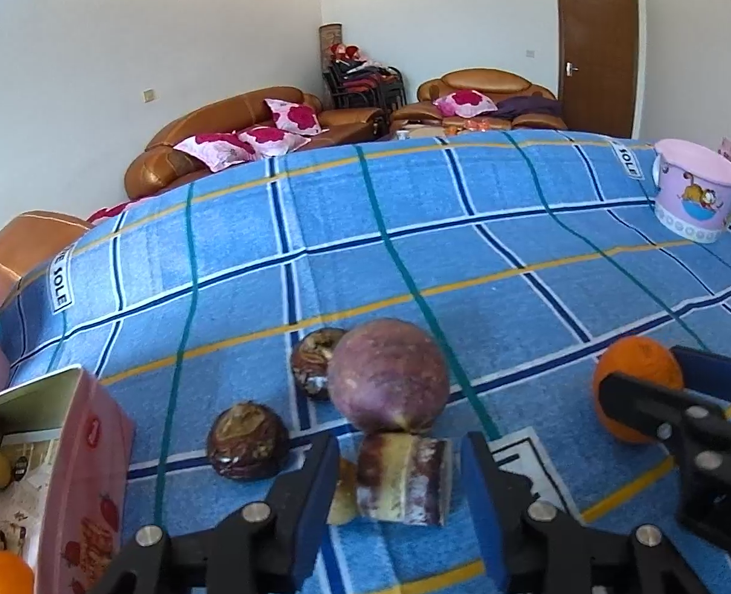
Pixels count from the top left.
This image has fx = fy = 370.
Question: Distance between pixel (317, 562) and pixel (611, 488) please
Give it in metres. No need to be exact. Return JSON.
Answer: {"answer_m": 0.12}

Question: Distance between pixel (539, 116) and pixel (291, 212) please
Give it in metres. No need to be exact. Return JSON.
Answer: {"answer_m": 3.16}

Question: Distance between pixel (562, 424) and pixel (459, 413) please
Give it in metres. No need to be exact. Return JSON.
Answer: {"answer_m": 0.05}

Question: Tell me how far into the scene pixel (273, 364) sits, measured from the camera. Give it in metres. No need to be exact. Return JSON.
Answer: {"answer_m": 0.19}

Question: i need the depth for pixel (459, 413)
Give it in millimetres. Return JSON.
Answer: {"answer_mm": 154}

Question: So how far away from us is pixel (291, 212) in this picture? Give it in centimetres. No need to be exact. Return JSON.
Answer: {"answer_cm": 29}

